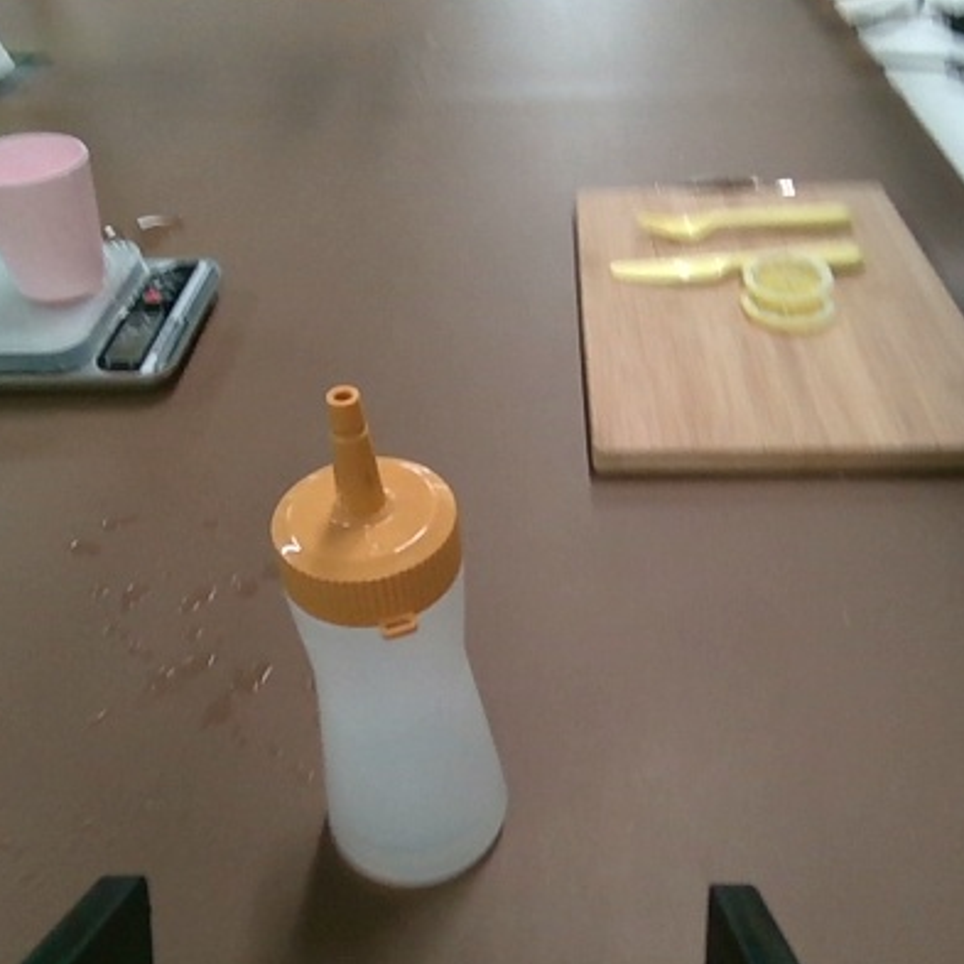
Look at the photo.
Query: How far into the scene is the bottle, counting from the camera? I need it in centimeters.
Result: 28.6 cm
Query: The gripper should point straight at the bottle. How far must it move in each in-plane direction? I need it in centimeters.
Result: left: 1.9 cm / up: 0.9 cm
